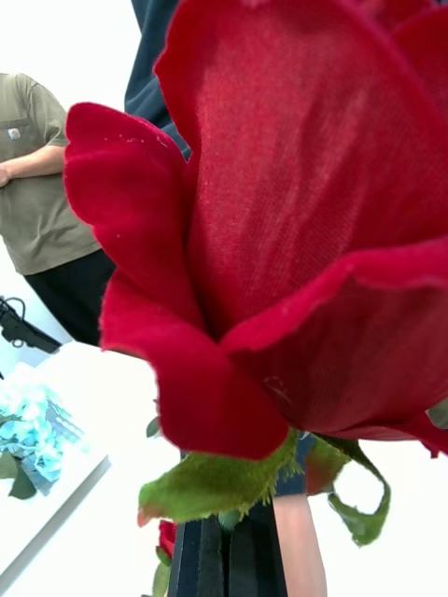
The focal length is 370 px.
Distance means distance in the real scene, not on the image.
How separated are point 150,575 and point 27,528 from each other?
0.232m

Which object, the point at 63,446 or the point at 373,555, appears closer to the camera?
the point at 373,555

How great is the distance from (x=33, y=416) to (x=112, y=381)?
0.613 ft

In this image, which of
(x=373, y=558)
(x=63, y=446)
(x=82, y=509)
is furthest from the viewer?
(x=63, y=446)

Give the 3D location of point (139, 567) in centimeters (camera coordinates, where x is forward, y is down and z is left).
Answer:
(46.4, 34.3, 10.2)

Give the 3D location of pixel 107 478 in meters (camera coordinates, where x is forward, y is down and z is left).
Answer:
(0.592, 0.292, 0.181)

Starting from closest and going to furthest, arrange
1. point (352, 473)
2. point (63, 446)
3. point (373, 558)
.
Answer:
point (373, 558), point (352, 473), point (63, 446)

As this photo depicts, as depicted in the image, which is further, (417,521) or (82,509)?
(82,509)

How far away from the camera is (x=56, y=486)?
1.967 feet

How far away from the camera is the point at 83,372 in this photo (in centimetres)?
86.0

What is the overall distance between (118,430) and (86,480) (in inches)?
3.82

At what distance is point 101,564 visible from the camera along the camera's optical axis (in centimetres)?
48.4

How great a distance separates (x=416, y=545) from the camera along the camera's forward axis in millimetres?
387

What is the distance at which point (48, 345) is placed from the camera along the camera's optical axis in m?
0.983

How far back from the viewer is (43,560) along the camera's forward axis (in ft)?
1.694

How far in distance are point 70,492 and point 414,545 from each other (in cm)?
47.7

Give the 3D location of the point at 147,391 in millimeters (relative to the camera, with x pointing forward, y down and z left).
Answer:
(732, 183, 144)

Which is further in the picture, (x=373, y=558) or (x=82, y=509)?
(x=82, y=509)

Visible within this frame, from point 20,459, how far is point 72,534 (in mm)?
158

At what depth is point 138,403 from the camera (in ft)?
2.338

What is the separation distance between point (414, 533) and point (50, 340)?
35.98 inches

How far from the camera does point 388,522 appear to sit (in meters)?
0.411

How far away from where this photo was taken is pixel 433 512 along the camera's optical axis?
0.405 meters
